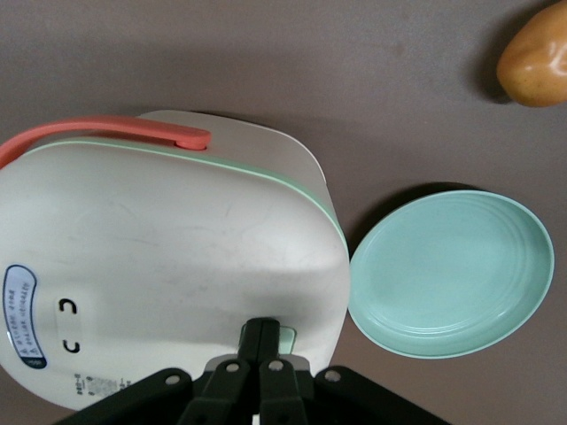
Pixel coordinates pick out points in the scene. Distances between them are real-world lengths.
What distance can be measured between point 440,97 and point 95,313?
0.292 metres

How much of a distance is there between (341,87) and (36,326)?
26.2 centimetres

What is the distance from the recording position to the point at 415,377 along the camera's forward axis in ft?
1.369

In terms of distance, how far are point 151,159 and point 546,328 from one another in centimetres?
44.4

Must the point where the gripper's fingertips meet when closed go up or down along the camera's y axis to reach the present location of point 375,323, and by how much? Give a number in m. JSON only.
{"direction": "down", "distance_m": 0.067}

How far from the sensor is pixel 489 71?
276 mm

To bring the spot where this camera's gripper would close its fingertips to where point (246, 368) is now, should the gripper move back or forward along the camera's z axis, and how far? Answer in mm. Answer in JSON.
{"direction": "back", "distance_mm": 46}

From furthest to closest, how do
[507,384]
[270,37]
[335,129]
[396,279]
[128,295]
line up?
[507,384] > [396,279] > [335,129] > [270,37] > [128,295]

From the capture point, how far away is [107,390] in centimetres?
17.6

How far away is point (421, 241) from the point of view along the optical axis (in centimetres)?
33.5

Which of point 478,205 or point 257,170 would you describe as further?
point 478,205

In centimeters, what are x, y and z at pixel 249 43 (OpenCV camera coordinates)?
(-3.1, -13.8, 27.6)

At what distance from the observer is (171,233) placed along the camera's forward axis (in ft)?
0.463

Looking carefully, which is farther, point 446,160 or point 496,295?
point 496,295

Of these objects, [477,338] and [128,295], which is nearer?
[128,295]

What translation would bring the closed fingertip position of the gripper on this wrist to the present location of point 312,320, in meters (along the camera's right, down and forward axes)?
(0.021, -0.003, 0.005)

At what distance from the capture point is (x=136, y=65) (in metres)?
0.287

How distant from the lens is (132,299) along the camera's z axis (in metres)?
0.151

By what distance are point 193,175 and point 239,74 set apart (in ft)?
0.556

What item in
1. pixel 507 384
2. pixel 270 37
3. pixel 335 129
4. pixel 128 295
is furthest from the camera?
pixel 507 384

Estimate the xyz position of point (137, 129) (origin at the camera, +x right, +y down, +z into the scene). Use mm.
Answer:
(-71, -40, 162)

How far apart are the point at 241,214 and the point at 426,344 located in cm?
32.3

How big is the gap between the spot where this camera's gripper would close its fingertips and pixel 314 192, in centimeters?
7.0

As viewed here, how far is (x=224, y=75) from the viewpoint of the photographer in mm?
287

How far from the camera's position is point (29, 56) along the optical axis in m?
0.288

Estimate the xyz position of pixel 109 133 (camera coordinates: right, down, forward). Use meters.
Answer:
(-0.087, -0.039, 0.165)

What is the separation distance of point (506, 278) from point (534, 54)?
0.218 metres
